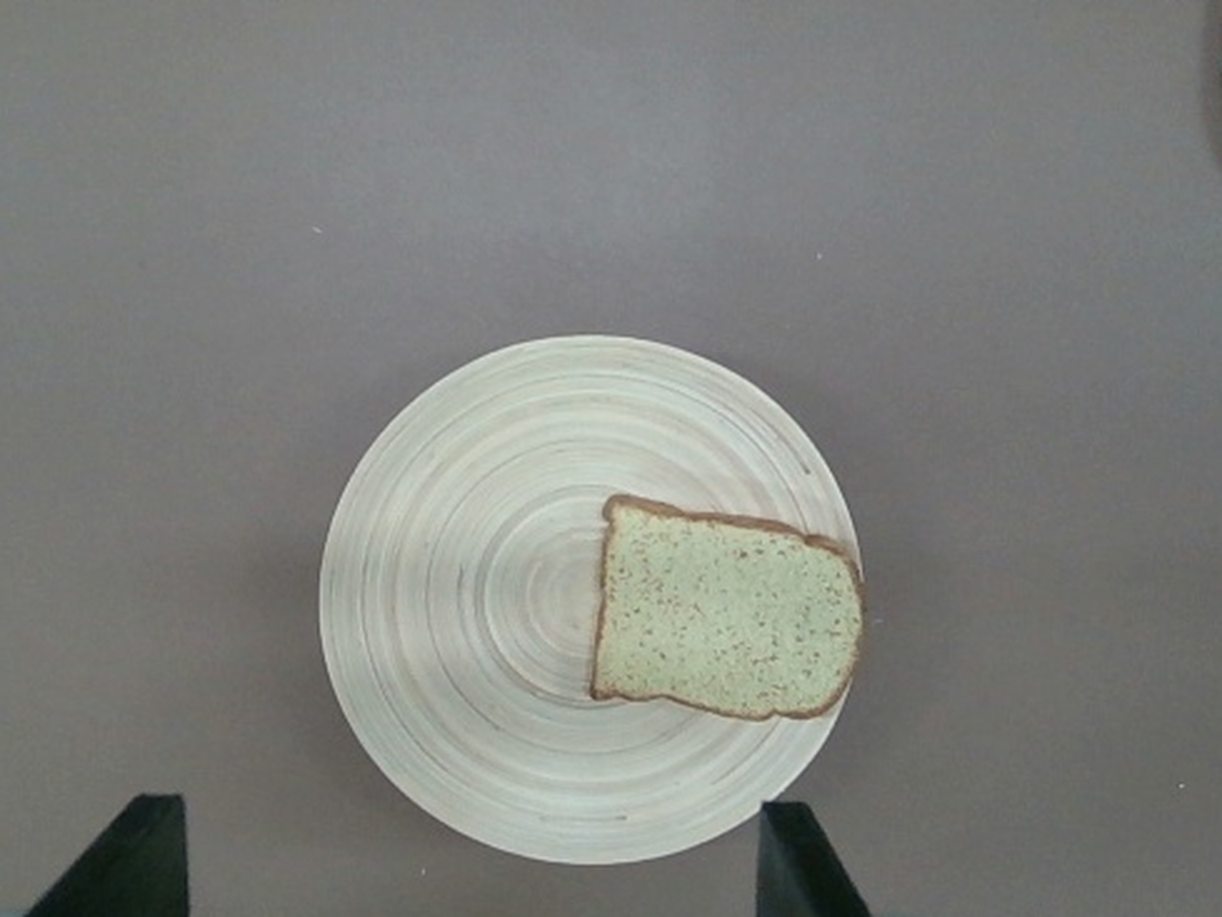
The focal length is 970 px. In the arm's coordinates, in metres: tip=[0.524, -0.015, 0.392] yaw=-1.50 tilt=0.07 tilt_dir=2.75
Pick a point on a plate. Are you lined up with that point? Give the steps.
Plate: pixel (461, 593)
Where the gripper would land: (541, 460)
Gap right in the image ≈ -0.047 m
Gap up in the image ≈ -0.076 m
Image right, in the arm's axes = (cos(yaw), sin(yaw)) = (cos(-1.50), sin(-1.50)) = (0.071, -0.997)
Image up, in the arm's axes = (-sin(yaw), cos(yaw)) = (0.997, 0.071)
Move = gap right × image right + gap up × image up = -0.047 × (0.071, -0.997) + (-0.076) × (0.997, 0.071) = (-0.079, 0.041) m
Goal = tip + move = (0.524, -0.015) + (-0.079, 0.041) = (0.445, 0.026) m
Distance to move = √((-0.079)² + 0.041²) = 0.089 m
Lined up (within 0.02 m)? 0.089 ≥ 0.02, so no
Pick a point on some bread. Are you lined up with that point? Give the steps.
Bread: pixel (733, 615)
Where the gripper would land: (541, 460)
Gap right in the image ≈ 0.101 m
Gap up in the image ≈ -0.081 m
Image right, in the arm's axes = (cos(yaw), sin(yaw)) = (cos(-1.50), sin(-1.50)) = (0.071, -0.997)
Image up, in the arm's axes = (-sin(yaw), cos(yaw)) = (0.997, 0.071)
Move = gap right × image right + gap up × image up = 0.101 × (0.071, -0.997) + (-0.081) × (0.997, 0.071) = (-0.074, -0.106) m
Goal = tip + move = (0.524, -0.015) + (-0.074, -0.106) = (0.450, -0.121) m
Distance to move = √((-0.074)² + (-0.106)²) = 0.129 m
Lined up (within 0.02 m)? 0.129 ≥ 0.02, so no
